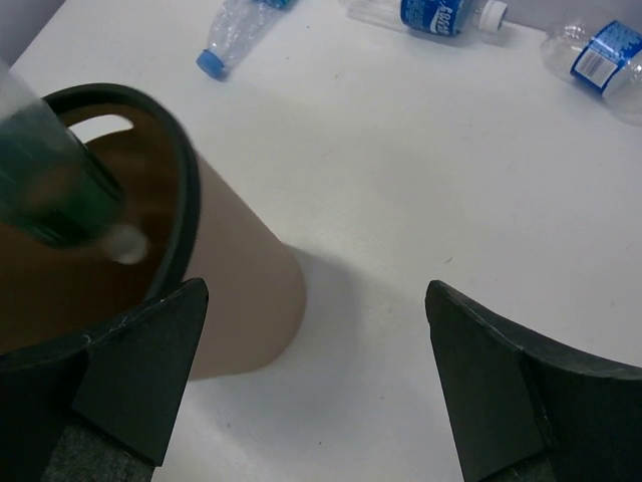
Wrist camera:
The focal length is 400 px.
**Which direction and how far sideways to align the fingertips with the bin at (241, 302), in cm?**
Maybe 5.8 centimeters left.

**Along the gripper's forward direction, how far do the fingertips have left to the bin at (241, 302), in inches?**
2.5 inches or so.

